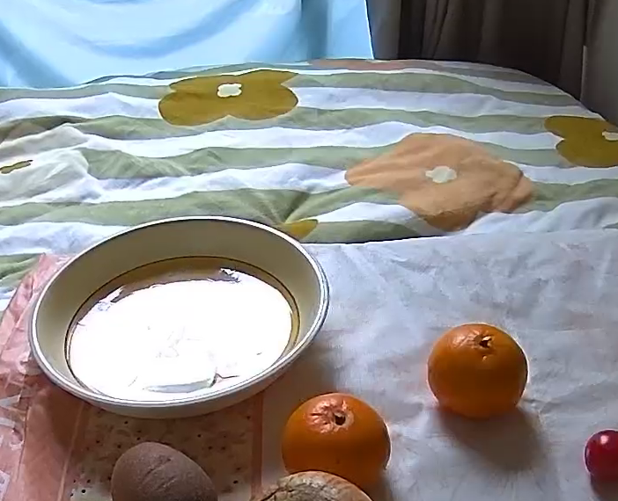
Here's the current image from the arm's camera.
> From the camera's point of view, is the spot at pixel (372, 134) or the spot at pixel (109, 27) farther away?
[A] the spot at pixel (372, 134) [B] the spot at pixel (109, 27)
B
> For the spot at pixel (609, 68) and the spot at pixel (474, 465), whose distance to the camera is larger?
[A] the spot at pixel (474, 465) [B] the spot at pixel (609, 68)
B
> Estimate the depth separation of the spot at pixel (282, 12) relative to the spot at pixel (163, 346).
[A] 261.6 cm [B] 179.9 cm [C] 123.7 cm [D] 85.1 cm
C
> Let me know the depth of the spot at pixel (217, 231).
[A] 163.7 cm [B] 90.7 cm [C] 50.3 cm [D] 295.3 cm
C
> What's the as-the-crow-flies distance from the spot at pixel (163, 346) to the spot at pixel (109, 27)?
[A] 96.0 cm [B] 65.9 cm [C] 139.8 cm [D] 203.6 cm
C
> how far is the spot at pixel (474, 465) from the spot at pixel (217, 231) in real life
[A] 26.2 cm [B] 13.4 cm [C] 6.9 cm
A
